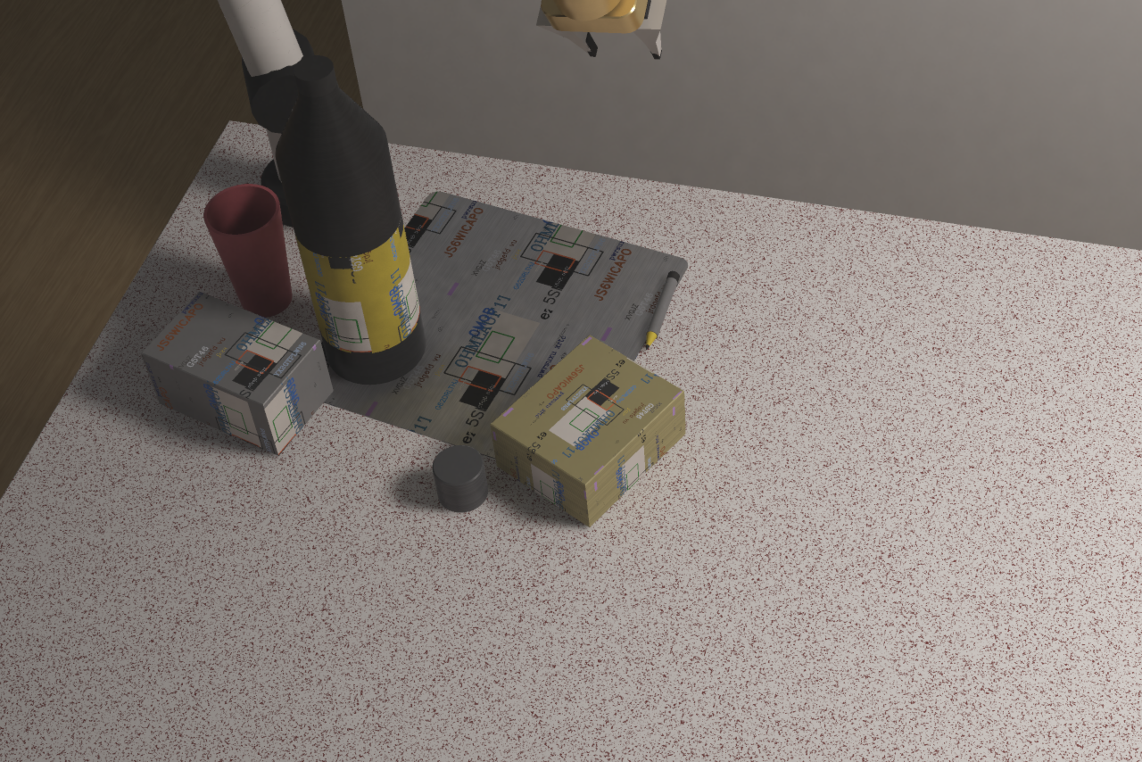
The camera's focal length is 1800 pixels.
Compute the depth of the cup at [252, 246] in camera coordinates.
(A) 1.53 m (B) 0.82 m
A
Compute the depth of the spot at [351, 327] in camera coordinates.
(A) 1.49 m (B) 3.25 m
A
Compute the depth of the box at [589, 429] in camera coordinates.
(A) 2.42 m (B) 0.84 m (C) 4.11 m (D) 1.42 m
D
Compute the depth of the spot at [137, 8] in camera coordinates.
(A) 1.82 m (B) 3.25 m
B
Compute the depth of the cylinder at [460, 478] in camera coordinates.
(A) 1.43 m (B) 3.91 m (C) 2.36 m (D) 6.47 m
A
